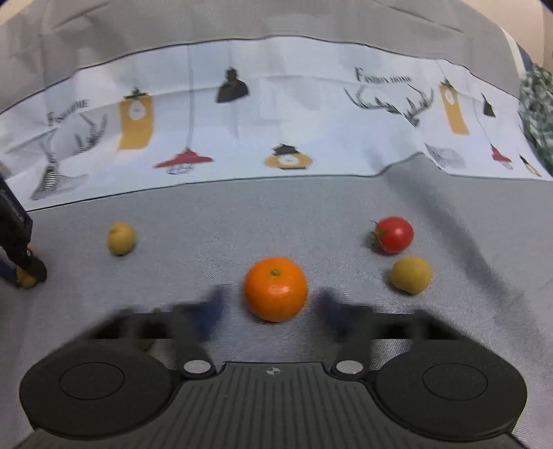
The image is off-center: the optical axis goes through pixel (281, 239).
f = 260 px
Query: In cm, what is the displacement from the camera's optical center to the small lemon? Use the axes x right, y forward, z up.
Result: -12.7, 18.7, -0.5
